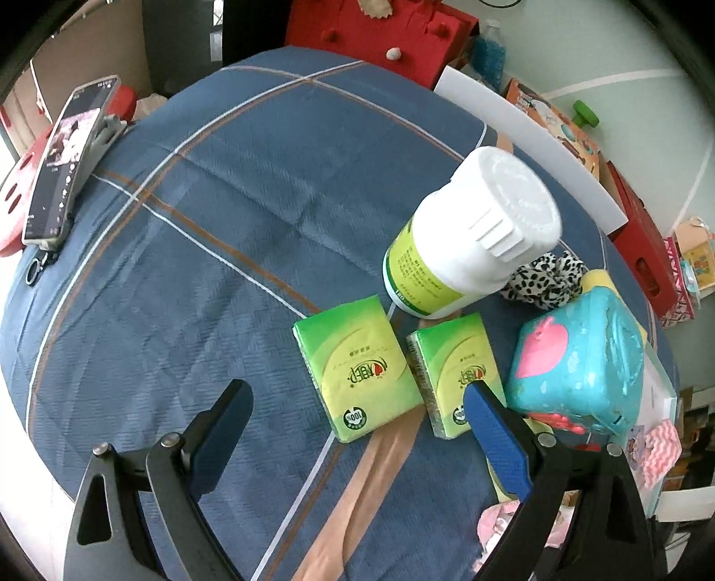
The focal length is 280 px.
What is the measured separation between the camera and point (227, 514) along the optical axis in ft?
0.351

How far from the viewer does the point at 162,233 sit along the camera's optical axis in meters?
0.142

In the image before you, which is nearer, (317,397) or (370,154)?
(317,397)

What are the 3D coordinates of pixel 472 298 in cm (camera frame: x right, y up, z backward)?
(5.7, 0.5, -12.6)

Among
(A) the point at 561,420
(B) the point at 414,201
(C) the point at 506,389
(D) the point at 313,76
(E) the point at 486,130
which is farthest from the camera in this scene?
(E) the point at 486,130

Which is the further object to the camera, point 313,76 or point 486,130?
point 486,130

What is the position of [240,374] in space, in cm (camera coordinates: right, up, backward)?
(-6.1, -3.5, -13.4)

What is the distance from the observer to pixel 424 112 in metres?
0.246

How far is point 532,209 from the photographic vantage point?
0.085 metres

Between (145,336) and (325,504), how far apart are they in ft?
0.458

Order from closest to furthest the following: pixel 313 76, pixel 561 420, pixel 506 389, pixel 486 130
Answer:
pixel 561 420 → pixel 506 389 → pixel 313 76 → pixel 486 130

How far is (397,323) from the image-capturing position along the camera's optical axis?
0.544ft

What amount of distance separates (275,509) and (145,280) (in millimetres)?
153

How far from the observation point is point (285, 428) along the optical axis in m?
0.131

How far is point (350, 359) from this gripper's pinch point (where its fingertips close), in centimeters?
1.1

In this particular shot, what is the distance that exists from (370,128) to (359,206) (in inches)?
3.87

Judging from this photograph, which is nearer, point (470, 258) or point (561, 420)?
point (470, 258)

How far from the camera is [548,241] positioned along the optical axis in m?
0.083

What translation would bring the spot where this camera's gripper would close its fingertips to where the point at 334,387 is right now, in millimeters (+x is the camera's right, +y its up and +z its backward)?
(-10, -2, 7)

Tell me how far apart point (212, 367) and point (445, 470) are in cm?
14.8

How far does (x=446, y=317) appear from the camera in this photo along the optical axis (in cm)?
17.3

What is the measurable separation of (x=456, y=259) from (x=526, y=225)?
1.32 inches

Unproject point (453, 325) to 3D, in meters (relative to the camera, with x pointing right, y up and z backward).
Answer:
(0.055, -0.010, -0.148)

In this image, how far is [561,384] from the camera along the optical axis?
113 mm

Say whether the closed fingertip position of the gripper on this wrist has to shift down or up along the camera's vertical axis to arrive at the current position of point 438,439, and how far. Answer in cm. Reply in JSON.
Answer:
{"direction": "down", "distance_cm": 4.4}

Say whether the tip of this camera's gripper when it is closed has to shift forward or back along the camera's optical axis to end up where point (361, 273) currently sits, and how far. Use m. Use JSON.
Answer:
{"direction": "forward", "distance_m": 0.038}

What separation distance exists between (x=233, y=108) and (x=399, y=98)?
18.5 centimetres
